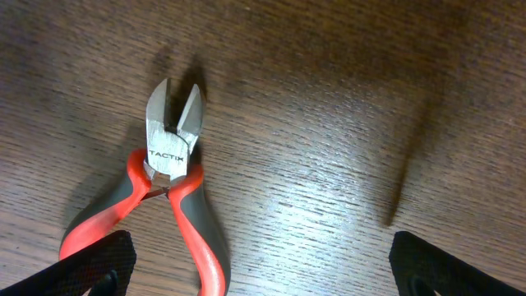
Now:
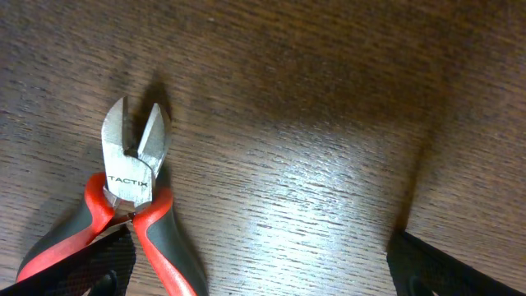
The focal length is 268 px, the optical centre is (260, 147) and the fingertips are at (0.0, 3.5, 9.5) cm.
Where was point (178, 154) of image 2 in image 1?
[210, 134]
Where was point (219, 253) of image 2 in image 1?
[242, 230]
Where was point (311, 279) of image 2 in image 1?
[327, 258]
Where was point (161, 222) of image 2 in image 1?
[193, 196]
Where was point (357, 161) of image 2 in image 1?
[375, 144]
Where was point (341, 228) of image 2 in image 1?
[357, 208]
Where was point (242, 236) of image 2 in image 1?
[264, 213]
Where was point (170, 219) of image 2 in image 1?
[200, 195]
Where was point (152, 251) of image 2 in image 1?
[184, 221]
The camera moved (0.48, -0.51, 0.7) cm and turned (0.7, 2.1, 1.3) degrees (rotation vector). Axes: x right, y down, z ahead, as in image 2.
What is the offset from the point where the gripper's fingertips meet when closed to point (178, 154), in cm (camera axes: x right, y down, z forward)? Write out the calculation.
In image 1: (210, 134)
Lens distortion: small
Without the rotation = (210, 134) rotated by (-0.7, -2.1, -1.3) degrees = (200, 138)
Parallax in x = 200 - 178 = 22 px
Pixels from centre = 200 - 260 = -60 px
Depth = (focal length * move right - pixels from centre * move ahead) / parallax = (268 * 0.48 - (-60) * 0.7) / 22 = (128.64 - (-42)) / 22 = 170.64 / 22 = 7.8 cm
Right of the camera = (x - centre x) * depth / focal length = (178 - 260) * 7.8 / 268 = -2.4 cm
Down from the camera = (y - centre y) * depth / focal length = (154 - 147) * 7.8 / 268 = 0.2 cm
From the fingertips = (right, down, depth) - fingertips = (-2.4, 0.2, 7.8) - (0.0, 3.5, 9.5) = (-2.4, -3.3, -1.7) cm
Would the fingertips close on that exact spot? no
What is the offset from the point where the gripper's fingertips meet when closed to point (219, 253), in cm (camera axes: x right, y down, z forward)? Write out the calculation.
In image 1: (242, 230)
Lens distortion: small
Without the rotation = (242, 230) rotated by (-0.7, -2.1, -1.3) degrees = (234, 234)
Parallax in y = 234 - 253 = -19 px
Pixels from centre = 234 - 147 = 87 px
Depth = (focal length * move down - pixels from centre * move ahead) / parallax = (268 * (-0.51) - 87 * 0.7) / (-19) = (-136.68 - 60.9) / (-19) = -197.58 / (-19) = 10.4 cm
Right of the camera = (x - centre x) * depth / focal length = (219 - 260) * 10.4 / 268 = -1.6 cm
Down from the camera = (y - centre y) * depth / focal length = (253 - 147) * 10.4 / 268 = 4.1 cm
From the fingertips = (right, down, depth) - fingertips = (-1.6, 4.1, 10.4) - (0.0, 3.5, 9.5) = (-1.6, 0.6, 0.9) cm
Would the fingertips close on that exact spot? maybe
